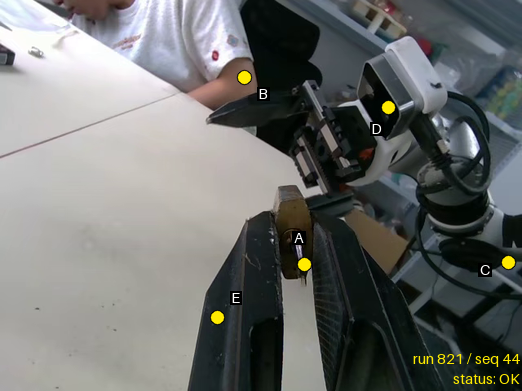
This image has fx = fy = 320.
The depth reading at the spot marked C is 34cm.
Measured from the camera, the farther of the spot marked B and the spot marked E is the spot marked B.
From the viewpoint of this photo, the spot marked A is 9cm away.
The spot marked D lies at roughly 19cm from the camera.
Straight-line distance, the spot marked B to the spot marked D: 63cm.
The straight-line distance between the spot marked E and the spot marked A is 4cm.
